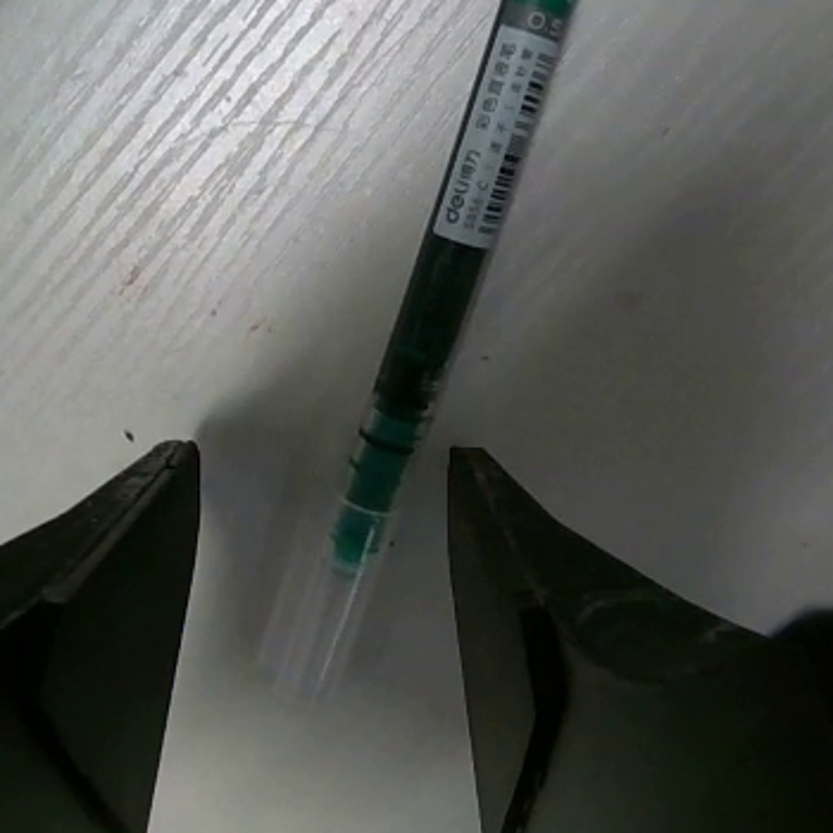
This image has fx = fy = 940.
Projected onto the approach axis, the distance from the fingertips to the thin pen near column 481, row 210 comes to 0.8 inches.
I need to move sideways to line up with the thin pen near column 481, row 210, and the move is 0.9 inches to the right.
